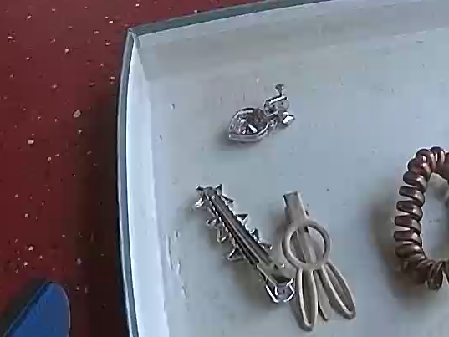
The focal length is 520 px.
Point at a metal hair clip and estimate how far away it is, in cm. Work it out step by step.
Pixel: (255, 122)
Opposite edges: (231, 140), (287, 101)
Size in pixels = sqrt((287 - 231)^2 + (140 - 101)^2) = 68 px
True size ≈ 3.3 cm
Depth = focal length * true size / size in pixels = 520 * 3.3 / 68 = 25.2 cm
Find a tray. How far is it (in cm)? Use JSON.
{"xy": [385, 73], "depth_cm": 26.6}
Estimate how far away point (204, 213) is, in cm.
21.7
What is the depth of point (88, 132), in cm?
25.7
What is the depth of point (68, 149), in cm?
25.0
